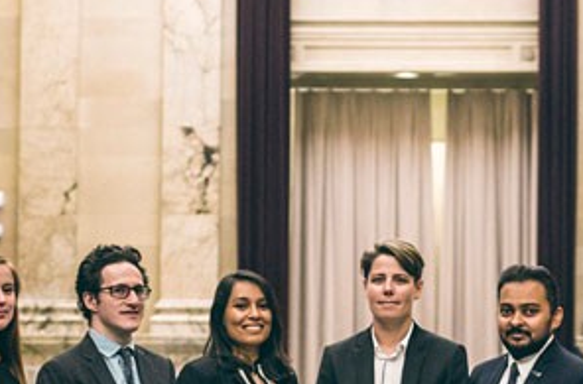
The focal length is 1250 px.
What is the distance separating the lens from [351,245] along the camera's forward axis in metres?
13.3

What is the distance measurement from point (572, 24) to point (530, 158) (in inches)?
70.7

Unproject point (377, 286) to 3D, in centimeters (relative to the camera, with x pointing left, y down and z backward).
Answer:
(-27, 30, -391)

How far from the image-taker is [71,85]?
12.3 m

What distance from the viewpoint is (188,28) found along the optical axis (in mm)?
12302

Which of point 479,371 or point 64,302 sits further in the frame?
point 64,302

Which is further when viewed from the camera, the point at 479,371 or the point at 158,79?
the point at 158,79

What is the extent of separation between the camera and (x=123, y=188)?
12.2 m

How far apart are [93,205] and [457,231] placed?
3813 millimetres

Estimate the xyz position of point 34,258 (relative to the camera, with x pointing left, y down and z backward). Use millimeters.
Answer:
(2458, 646, -12197)

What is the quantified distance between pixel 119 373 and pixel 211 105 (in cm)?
854

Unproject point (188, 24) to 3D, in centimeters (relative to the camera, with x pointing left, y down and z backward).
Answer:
(100, -162, -1230)

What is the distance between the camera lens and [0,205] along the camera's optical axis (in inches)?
484

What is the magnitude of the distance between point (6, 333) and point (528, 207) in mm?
9753

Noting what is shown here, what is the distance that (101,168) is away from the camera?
40.3 ft

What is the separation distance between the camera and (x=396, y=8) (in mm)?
12266

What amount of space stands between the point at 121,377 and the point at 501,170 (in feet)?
32.2

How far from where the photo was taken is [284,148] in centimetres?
1209

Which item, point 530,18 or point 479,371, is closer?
point 479,371

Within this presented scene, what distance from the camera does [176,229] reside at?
1213 cm

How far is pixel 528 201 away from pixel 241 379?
379 inches
